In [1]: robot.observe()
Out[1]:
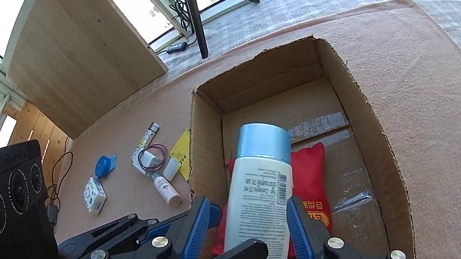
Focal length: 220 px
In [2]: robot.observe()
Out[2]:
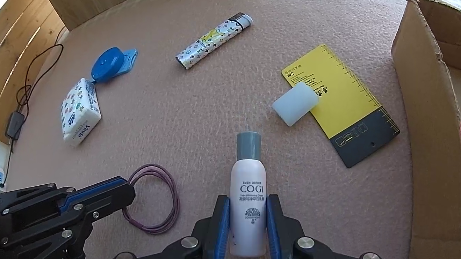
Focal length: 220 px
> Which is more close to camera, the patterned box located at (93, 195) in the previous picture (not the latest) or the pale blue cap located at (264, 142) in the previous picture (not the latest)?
The pale blue cap.
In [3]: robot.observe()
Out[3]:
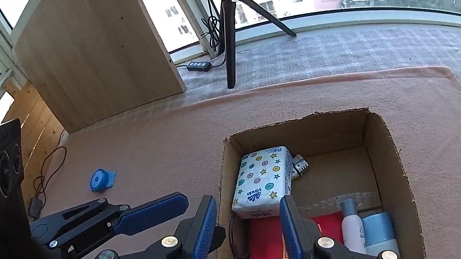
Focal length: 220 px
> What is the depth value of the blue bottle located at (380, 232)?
~15.7 centimetres.
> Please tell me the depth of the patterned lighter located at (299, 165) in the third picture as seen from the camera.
~24.0 centimetres.
